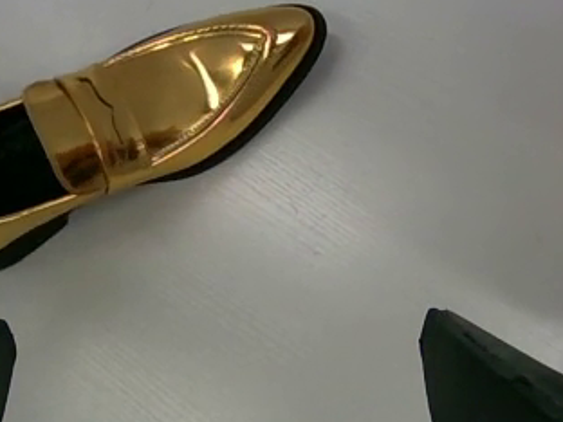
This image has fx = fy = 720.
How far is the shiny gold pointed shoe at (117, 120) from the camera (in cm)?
42.2
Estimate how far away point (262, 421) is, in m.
0.441
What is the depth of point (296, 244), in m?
0.447
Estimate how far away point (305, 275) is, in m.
0.443
